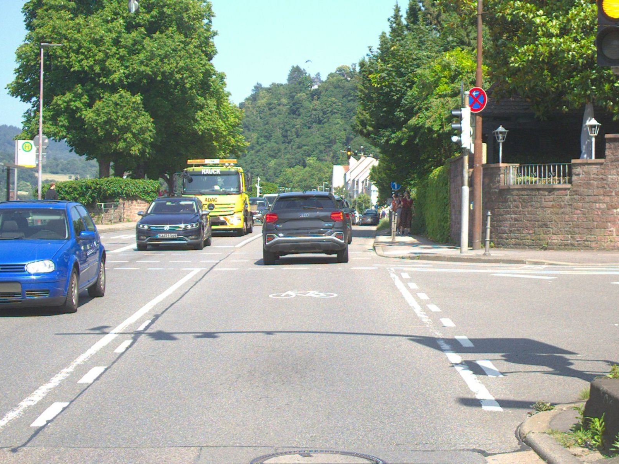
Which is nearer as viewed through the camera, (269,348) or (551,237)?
(269,348)

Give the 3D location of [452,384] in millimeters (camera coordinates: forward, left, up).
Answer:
(10471, -1129, -1199)

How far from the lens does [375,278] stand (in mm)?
21680

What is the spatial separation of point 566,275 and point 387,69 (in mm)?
26104

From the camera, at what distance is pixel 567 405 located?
974 cm

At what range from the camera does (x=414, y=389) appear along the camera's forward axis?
10223mm

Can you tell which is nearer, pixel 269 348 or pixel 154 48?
pixel 269 348

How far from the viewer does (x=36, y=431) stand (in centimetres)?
850

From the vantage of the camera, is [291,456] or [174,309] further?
[174,309]

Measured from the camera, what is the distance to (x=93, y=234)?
58.9 feet

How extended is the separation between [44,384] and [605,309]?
8.41 m

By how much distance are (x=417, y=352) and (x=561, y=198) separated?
17761 mm

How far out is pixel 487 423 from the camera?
8853mm

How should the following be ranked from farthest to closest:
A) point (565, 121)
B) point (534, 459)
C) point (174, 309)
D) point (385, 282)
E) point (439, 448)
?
point (565, 121) > point (385, 282) > point (174, 309) > point (439, 448) > point (534, 459)

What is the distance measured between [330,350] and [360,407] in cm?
323

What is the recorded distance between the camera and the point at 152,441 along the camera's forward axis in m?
8.24

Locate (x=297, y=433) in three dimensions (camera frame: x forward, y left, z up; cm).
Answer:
(841, 8, -127)

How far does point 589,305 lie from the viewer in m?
17.1

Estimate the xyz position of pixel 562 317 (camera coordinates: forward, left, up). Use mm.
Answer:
(15562, -2980, -1001)

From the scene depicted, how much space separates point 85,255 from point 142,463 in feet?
31.9

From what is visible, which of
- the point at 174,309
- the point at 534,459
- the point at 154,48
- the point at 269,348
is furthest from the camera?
the point at 154,48

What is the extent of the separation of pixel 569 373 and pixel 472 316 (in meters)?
4.45

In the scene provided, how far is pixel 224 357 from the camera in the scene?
39.4 feet
